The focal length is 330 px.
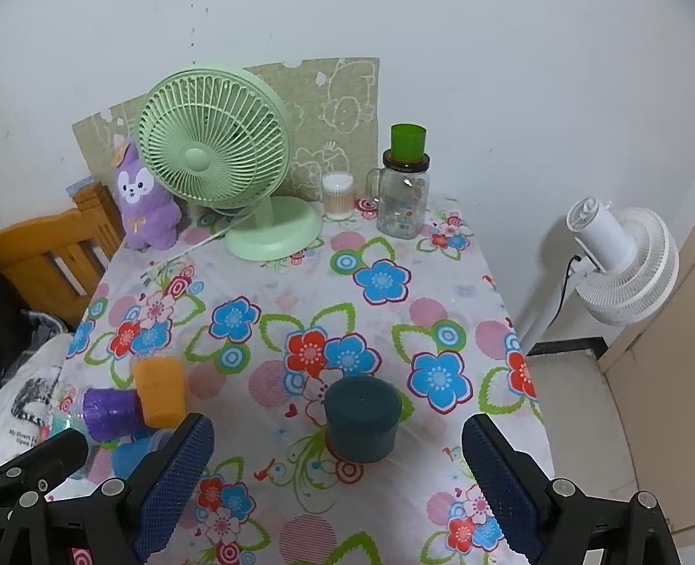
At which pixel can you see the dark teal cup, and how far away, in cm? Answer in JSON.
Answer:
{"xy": [362, 419], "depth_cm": 24.7}

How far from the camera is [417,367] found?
39.7 centimetres

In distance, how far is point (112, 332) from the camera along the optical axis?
0.450 metres

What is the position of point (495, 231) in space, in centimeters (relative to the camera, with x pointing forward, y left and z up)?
(74.6, -35.7, 13.2)

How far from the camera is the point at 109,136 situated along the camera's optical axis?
1.632 ft

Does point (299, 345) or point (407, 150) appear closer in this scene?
point (299, 345)

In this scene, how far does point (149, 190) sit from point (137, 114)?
0.206 m

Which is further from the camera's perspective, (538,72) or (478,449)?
(538,72)

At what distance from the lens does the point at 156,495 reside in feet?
0.204

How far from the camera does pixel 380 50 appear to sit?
0.462 metres

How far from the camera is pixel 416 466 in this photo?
0.311m

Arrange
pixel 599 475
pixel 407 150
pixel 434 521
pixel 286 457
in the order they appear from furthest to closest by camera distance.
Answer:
pixel 599 475, pixel 407 150, pixel 286 457, pixel 434 521

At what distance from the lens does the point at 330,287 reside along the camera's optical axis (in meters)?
0.495

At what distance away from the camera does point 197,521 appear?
0.265 m

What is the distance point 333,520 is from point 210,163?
0.427 m

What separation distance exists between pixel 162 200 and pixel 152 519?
1.985ft

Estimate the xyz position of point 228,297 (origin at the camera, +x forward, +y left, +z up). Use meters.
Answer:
(0.490, 0.183, -0.020)
